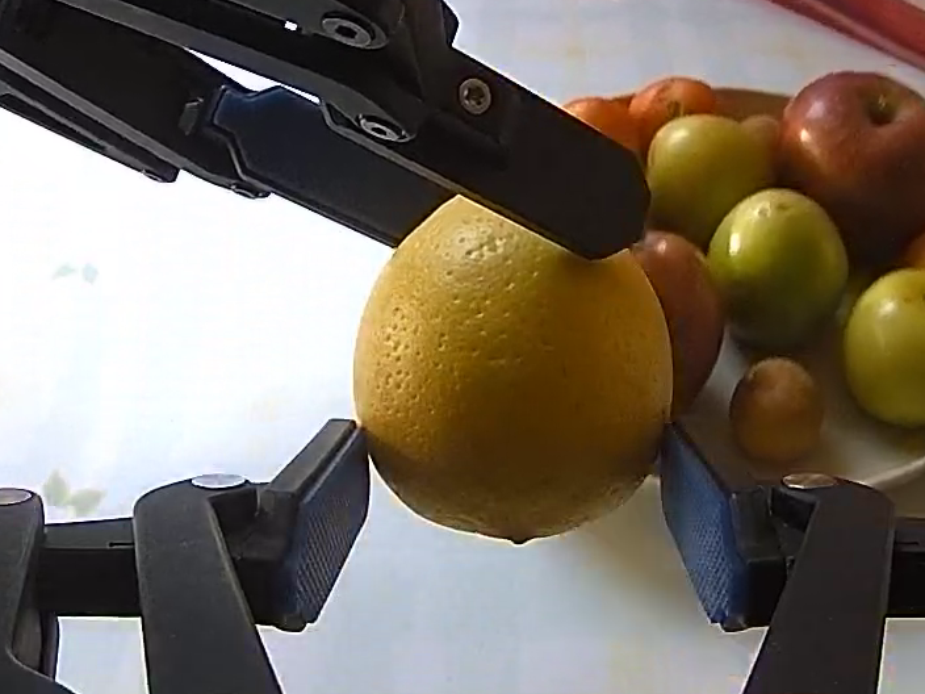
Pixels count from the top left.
- the large yellow citrus fruit - width: 4.4 cm
- sensor-to-large yellow citrus fruit distance: 12.4 cm
